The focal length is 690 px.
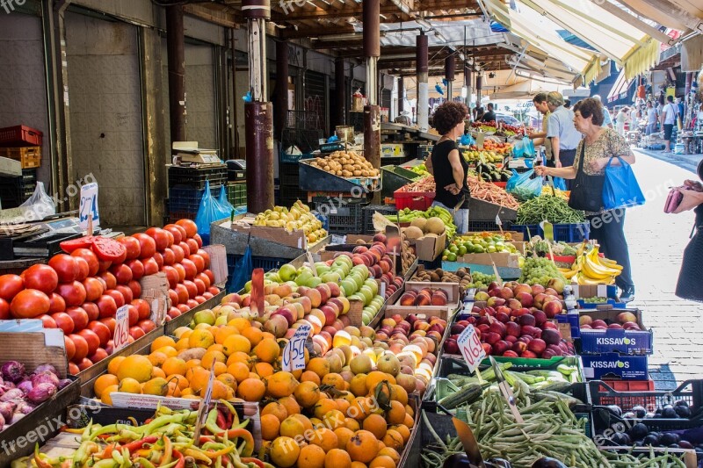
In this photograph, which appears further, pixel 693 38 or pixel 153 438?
pixel 693 38

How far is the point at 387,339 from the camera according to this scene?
3.96 metres

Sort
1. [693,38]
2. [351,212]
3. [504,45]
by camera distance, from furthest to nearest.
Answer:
[504,45], [351,212], [693,38]

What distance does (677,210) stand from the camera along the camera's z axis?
177 inches

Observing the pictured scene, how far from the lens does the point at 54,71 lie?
9.24 meters

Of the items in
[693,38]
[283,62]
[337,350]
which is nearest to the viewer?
[337,350]

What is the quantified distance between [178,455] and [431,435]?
1301mm

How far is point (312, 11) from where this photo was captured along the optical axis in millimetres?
14953

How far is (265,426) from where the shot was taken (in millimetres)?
2512

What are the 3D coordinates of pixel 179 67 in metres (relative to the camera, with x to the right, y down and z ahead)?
(-2.84, -2.76, 11.36)

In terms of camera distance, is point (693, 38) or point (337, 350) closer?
point (337, 350)

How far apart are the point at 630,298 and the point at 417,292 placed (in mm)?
2783

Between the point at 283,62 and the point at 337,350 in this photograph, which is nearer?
the point at 337,350

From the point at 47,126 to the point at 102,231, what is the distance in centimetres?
544

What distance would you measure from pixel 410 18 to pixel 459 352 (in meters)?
13.5

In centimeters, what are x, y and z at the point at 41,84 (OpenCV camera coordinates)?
(-422, -203, 934)

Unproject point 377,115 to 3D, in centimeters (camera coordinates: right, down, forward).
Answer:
(43, -199, 1151)

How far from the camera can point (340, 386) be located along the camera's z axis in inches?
114

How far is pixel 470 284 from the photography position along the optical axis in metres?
5.42

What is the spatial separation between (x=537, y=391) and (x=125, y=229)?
31.7 feet

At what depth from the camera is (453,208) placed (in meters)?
7.05

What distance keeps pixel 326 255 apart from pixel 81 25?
8.30 meters

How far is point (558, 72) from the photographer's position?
22.9 m
